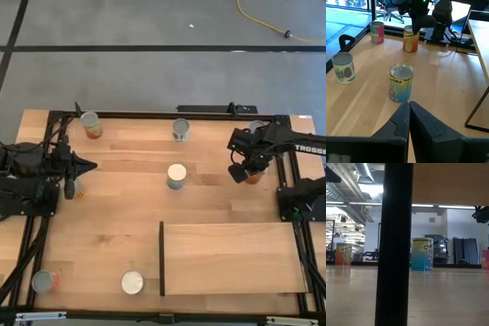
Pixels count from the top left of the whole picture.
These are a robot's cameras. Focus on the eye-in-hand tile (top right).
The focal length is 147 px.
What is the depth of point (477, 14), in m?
0.675
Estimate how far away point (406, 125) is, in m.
0.069
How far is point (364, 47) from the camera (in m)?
0.672
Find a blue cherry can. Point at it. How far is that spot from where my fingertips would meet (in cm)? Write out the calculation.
Where the fingertips would meet: at (407, 108), depth: about 11.0 cm
Blue cherry can: at (401, 83), depth: about 38.7 cm
Ahead = object depth - fingertip depth = 38.7 - 11.0 = 27.7 cm
Right of the fingertips: about 0.8 cm
Down from the fingertips: about -1.9 cm
Distance = sqrt(ahead^2 + right^2 + down^2) = sqrt(27.7^2 + 0.8^2 + (-1.9)^2) = 27.8 cm
